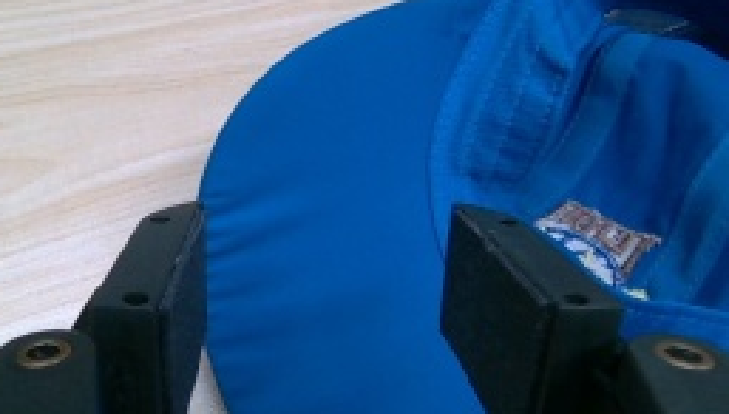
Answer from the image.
the point at (512, 231) observed depth (cm): 10
the point at (565, 60) depth (cm): 17
line length the point at (653, 160) to the point at (321, 389) (cm): 12
depth order the point at (321, 389) vs the point at (614, 32) - farther: point at (614, 32)
sensor-to-point at (80, 389) distance (cm): 6
range the point at (429, 409) to the point at (565, 60) (cm): 10
Euclidean distance the point at (512, 231) to the point at (80, 389) (cm): 7
lens-to-point at (429, 409) distance (cm): 15
